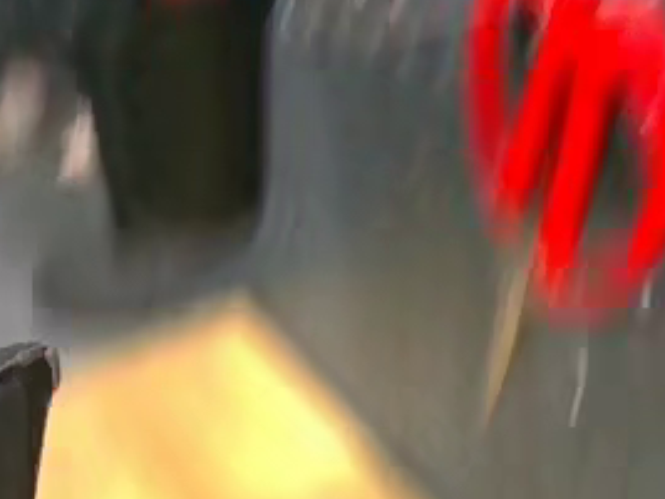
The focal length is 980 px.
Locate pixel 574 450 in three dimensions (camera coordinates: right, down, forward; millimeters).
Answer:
(89, 74, 363)

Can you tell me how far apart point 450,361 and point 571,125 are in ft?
0.529

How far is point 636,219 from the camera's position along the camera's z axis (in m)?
0.287

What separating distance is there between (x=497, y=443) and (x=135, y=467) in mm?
188

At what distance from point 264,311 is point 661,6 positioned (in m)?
0.391

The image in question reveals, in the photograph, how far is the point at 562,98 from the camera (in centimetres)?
29.7

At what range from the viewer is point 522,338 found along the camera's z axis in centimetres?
36.9

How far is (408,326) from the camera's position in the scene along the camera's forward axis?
1.494 ft

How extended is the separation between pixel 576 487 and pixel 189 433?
220mm

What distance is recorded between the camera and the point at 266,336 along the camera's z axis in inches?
22.98

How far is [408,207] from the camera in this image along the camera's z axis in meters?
0.417

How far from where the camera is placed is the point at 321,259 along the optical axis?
0.524 m

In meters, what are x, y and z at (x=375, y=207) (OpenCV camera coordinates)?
(0.019, -0.019, 0.445)

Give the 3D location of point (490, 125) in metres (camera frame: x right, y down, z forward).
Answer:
(0.054, -0.042, 0.340)

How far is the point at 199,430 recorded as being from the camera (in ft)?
1.687

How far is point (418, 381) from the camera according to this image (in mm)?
466
